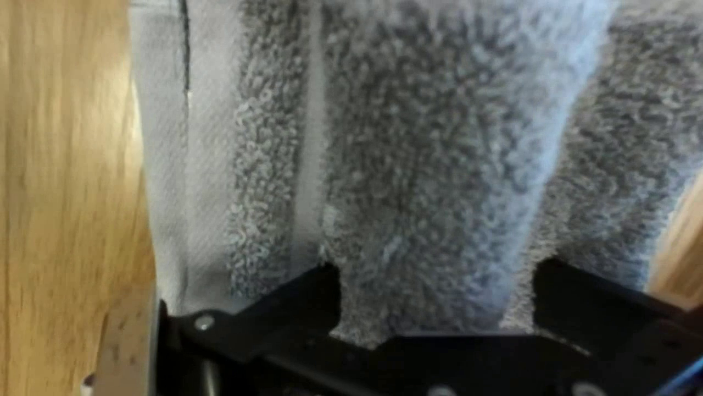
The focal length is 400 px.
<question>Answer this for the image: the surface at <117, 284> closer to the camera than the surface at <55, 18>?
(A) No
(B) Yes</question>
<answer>A</answer>
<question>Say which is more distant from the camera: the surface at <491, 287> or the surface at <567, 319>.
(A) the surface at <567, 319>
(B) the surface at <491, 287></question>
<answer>A</answer>
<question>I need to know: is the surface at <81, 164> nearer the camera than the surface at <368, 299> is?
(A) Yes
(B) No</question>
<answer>B</answer>
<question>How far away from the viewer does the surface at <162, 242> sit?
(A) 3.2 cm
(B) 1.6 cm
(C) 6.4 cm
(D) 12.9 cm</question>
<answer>D</answer>
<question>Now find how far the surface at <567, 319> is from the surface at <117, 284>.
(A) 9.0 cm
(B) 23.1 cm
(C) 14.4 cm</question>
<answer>C</answer>
